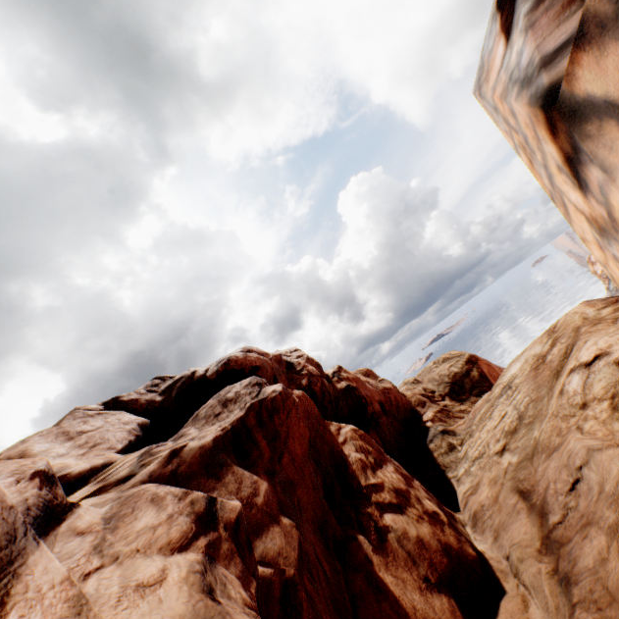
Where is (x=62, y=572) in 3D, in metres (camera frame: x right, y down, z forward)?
(-1.68, 1.79, 2.14)

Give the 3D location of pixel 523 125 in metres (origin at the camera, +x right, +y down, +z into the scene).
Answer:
(3.35, -2.89, 4.91)

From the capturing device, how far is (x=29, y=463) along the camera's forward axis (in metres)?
3.15

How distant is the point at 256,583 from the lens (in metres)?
3.61

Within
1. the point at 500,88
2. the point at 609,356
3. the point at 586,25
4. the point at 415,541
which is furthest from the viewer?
the point at 609,356

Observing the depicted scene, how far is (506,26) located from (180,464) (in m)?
10.1

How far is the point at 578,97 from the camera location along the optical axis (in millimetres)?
2951

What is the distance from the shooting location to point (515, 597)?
726 cm

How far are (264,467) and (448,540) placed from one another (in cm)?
548

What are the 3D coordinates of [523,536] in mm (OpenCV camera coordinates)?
(5490, 5820, 8014)

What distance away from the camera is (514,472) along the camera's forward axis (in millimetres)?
10134

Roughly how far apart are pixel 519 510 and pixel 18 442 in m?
13.9

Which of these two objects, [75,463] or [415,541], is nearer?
[75,463]

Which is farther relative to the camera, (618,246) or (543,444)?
(543,444)

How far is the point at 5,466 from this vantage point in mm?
3031

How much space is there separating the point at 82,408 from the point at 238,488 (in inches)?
345

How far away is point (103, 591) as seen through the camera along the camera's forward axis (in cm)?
231

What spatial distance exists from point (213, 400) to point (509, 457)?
34.5 ft

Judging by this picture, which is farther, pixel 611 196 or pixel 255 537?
pixel 255 537

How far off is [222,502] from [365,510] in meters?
6.82

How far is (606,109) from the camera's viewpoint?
273 centimetres

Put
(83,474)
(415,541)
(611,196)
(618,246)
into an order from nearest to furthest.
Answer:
(611,196) → (618,246) → (83,474) → (415,541)

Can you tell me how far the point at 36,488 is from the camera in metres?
2.77
